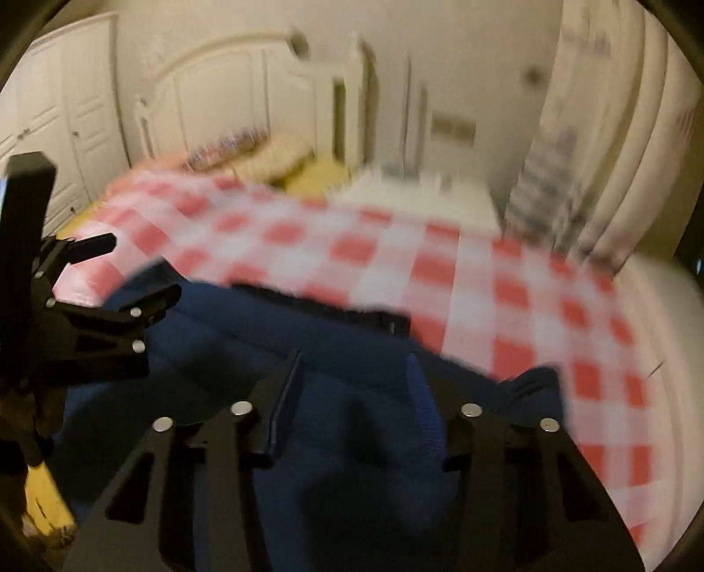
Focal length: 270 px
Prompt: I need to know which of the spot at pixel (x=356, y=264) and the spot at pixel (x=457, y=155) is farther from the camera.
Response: spot at pixel (x=457, y=155)

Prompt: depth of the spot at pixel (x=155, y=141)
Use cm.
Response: 121.1

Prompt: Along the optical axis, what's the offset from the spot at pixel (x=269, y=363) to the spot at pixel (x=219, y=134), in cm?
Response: 90.9

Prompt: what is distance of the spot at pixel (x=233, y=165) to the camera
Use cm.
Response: 83.5

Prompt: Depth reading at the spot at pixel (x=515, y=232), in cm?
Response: 72.9

